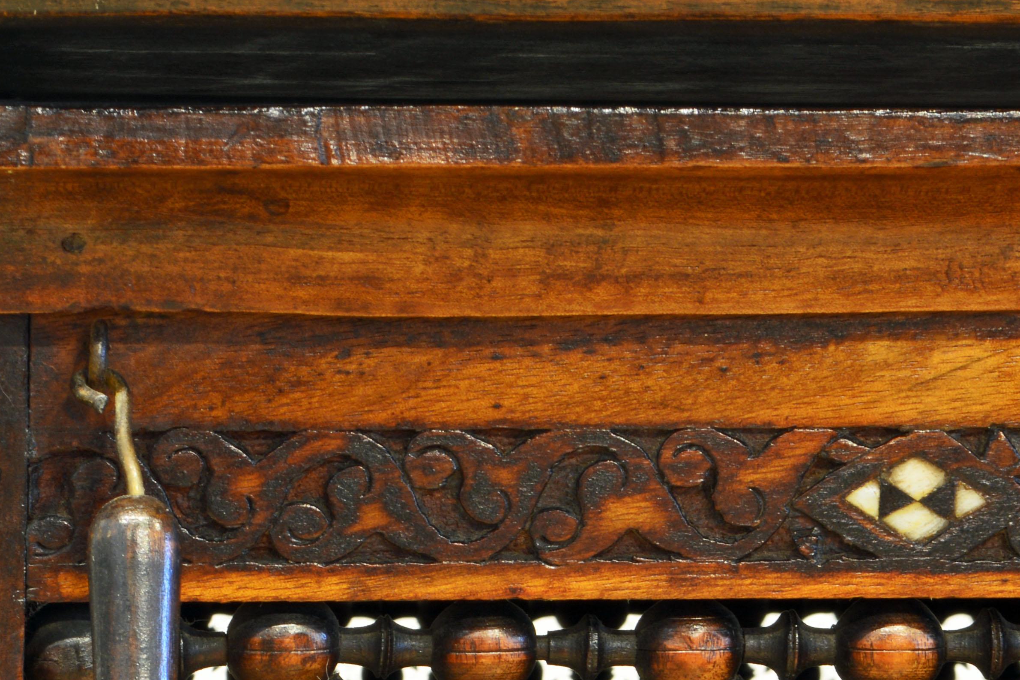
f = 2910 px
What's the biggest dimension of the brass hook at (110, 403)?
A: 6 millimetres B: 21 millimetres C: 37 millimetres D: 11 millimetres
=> C
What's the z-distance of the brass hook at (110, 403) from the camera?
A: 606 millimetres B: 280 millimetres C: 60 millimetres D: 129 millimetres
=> A
